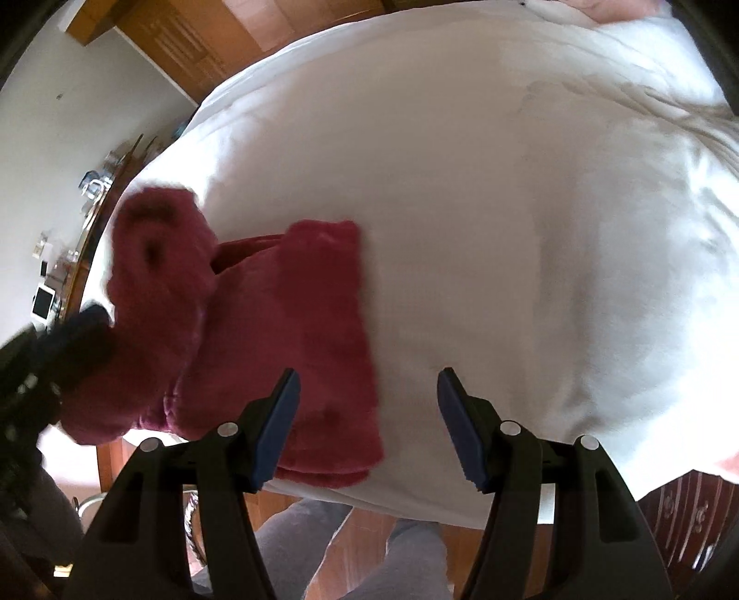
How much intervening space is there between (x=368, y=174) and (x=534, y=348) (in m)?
0.239

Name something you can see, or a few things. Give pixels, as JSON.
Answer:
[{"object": "sideboard", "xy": [92, 243]}]

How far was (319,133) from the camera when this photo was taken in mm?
341

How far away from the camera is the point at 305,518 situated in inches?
19.53

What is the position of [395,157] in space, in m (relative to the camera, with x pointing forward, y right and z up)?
(0.281, 0.030, 0.162)

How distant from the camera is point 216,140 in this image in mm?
440

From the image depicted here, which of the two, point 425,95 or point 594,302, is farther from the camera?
point 425,95

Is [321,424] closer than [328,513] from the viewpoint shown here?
Yes

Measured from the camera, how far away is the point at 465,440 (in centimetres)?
8.4

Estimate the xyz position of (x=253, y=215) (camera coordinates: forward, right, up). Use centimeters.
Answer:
(33.0, -14.5, 11.4)

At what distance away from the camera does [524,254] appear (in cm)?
20.0

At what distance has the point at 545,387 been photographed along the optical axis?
6.61 inches

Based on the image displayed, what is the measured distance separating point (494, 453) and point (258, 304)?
0.209 m

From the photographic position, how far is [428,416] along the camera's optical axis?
20.5 centimetres

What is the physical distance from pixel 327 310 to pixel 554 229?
19.9 centimetres

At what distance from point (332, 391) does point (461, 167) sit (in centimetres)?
23.9

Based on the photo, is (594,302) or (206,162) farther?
(206,162)

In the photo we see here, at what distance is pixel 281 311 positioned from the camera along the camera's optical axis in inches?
8.95
